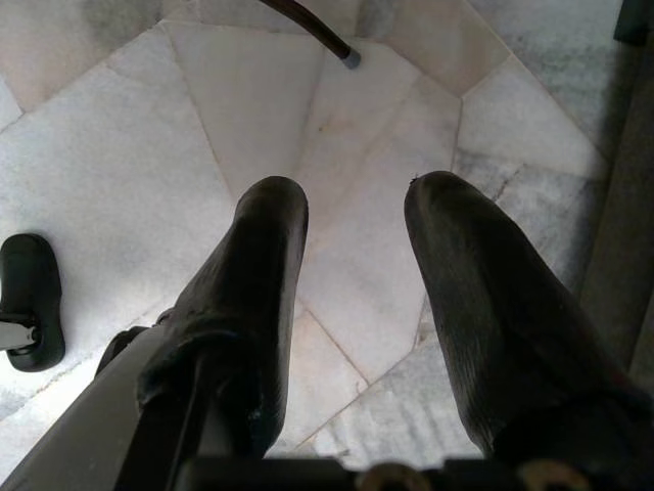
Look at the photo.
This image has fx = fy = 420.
Estimate depth: the pale marble floor at (122, 132). A rough figure will do.
=> About 60cm
Estimate depth: the surface at (591, 63). A rough figure will do.
=> About 71cm
Estimate depth: the surface at (46, 414). A rough figure will do.
=> About 59cm
Estimate depth: the surface at (370, 173). A rough figure will do.
=> About 65cm
Estimate depth: the surface at (420, 36). A rough figure will do.
=> About 66cm
Estimate depth: the surface at (229, 187). A rough figure will do.
=> About 62cm
How far does the surface at (420, 36) sit from the pale marble floor at (122, 132)? A rough figure will do.
=> About 48cm
What distance separates the surface at (127, 464) from the camera? A rough figure will do.
=> About 6cm
